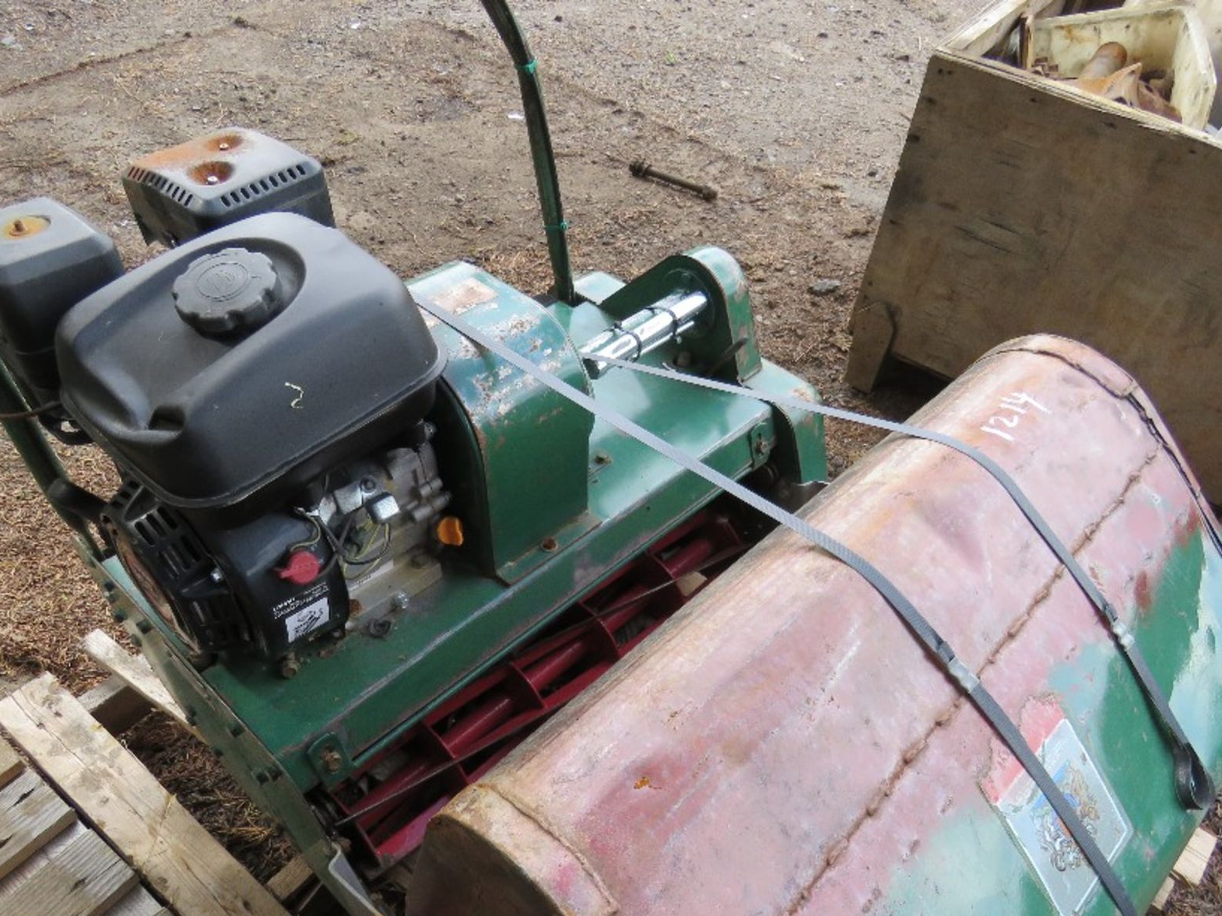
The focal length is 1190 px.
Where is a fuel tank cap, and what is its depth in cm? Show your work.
Pixel: (227, 292)
Edges: (173, 303), (280, 281)
Span in pixels = sqrt((280 - 173)^2 + (303 - 281)^2) = 109 px
Physical span: about 6.1 cm
Depth = focal length * physical span / span in pixels = 1190 * 6.1 / 109 = 66.6 cm
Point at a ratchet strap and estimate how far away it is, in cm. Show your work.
Pixel: (891, 598)
Edges: (413, 293), (1136, 909)
Span in pixels = sqrt((1136 - 413)^2 + (909 - 293)^2) = 950 px
Physical span: about 58.3 cm
Depth = focal length * physical span / span in pixels = 1190 * 58.3 / 950 = 73.0 cm
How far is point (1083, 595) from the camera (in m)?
0.786
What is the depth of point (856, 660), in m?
0.701
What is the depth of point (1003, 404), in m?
0.867
